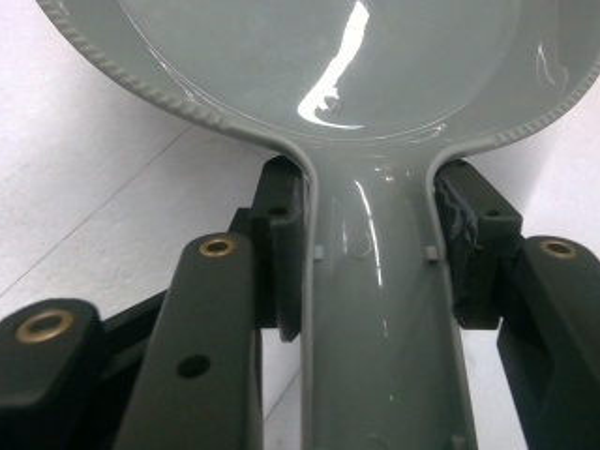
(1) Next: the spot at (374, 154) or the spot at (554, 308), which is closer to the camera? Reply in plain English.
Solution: I'd say the spot at (554, 308).
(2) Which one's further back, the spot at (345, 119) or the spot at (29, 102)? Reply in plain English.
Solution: I think the spot at (29, 102).
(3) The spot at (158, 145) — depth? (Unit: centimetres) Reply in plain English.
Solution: Its depth is about 16.7 centimeters.
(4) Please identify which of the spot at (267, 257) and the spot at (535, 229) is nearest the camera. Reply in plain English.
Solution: The spot at (267, 257) is in front.
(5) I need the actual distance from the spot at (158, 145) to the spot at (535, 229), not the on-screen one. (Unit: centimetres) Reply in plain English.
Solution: Roughly 15.8 centimeters.
